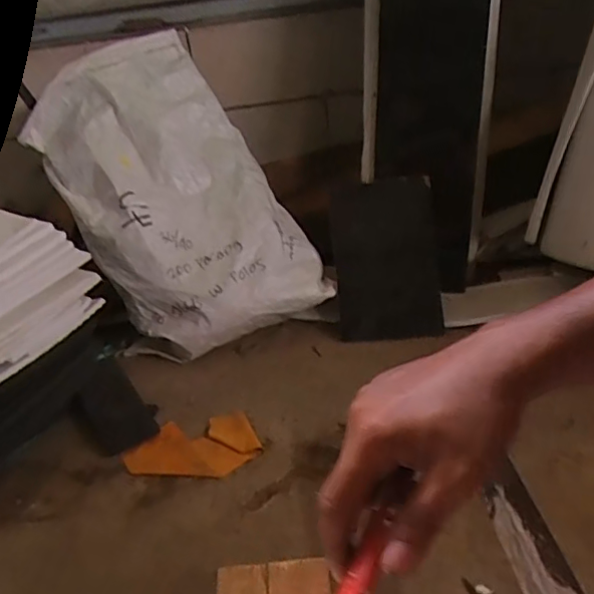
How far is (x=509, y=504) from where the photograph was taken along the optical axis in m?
0.618

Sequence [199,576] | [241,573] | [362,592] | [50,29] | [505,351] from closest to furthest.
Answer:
[362,592]
[505,351]
[241,573]
[199,576]
[50,29]

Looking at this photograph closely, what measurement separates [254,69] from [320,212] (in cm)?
36.6

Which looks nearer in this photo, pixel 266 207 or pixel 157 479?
pixel 157 479

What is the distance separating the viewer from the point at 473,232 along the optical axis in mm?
1342

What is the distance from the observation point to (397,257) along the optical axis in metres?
1.444

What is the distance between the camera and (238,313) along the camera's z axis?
3.690 ft

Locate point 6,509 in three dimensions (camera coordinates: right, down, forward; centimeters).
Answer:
(-45.8, 33.4, 89.3)

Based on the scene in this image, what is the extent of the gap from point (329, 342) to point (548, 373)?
88.0cm

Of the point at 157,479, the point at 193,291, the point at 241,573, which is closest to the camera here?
the point at 241,573

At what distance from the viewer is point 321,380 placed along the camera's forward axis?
105.6 centimetres

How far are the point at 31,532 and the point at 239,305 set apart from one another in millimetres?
515

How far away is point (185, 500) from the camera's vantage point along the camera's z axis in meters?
0.861

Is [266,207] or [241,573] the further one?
[266,207]

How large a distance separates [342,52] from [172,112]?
0.398 m

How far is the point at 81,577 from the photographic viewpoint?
754 mm

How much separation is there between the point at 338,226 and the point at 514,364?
3.698ft

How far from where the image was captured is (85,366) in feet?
3.460

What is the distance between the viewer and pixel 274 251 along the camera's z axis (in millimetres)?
1169

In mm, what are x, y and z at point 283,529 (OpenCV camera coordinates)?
(-20, 344, 839)

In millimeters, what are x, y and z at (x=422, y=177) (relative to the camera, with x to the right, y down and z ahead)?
(275, -262, 1236)

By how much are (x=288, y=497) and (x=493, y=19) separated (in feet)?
3.624

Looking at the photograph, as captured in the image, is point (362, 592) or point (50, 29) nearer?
point (362, 592)
